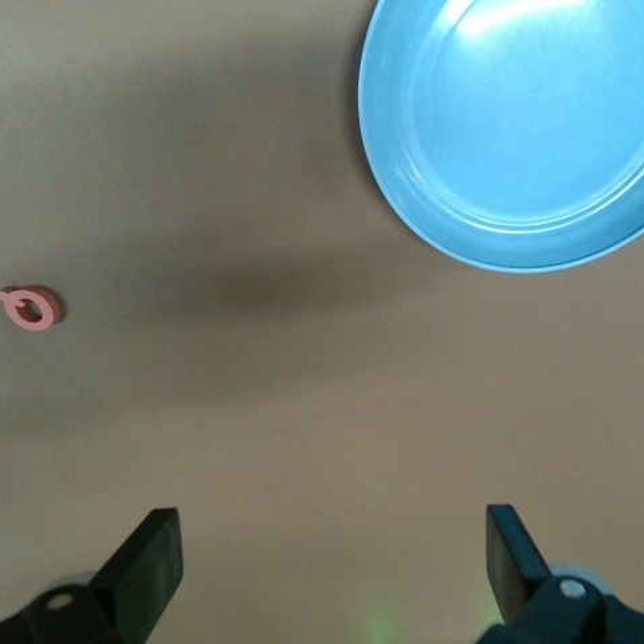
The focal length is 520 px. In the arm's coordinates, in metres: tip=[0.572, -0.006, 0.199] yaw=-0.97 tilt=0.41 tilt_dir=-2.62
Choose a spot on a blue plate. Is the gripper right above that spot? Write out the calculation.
Blue plate: at (534, 130)
Going straight down, the gripper lands at: (360, 259)
Offset right in the picture ≈ 0.101 m
Offset up in the picture ≈ 0.081 m
Picture right, in the arm's axes = (cos(yaw), sin(yaw)) = (cos(-0.97), sin(-0.97)) = (0.565, -0.825)
Picture up, in the arm's axes = (-sin(yaw), cos(yaw)) = (0.825, 0.565)
Move = offset right × picture right + offset up × picture up = 0.101 × (0.565, -0.825) + 0.081 × (0.825, 0.565) = (0.124, -0.038) m
Goal = tip + move = (0.572, -0.006) + (0.124, -0.038) = (0.696, -0.044) m
Length of the move = √(0.124² + (-0.038)²) = 0.130 m
Lined up (within 0.02 m)? 0.130 ≥ 0.02, so no
